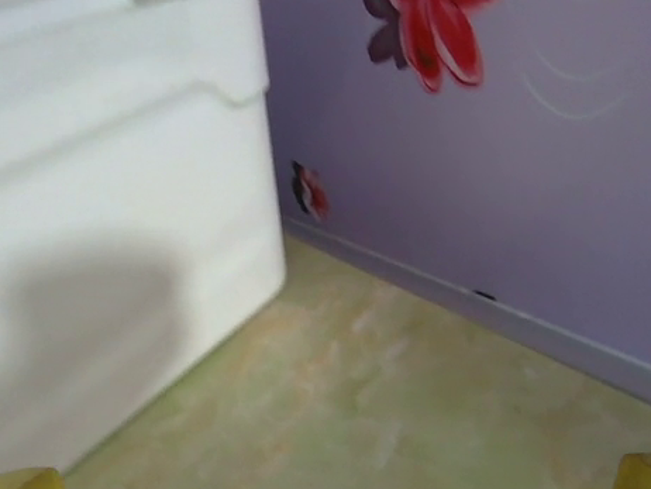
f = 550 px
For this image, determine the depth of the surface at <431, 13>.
From the lens, the surface at <431, 13> is about 0.270 metres away.
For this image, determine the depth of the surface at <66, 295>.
From the lens, the surface at <66, 295> is about 0.180 metres away.
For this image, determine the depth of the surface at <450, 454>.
From the lens, the surface at <450, 454> is about 0.191 metres away.
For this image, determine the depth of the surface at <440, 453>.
From the lens, the surface at <440, 453> is about 0.191 metres away.
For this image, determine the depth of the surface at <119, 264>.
From the lens, the surface at <119, 264> is about 0.193 metres away.
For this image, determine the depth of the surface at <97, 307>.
From the lens, the surface at <97, 307> is about 0.191 metres away.
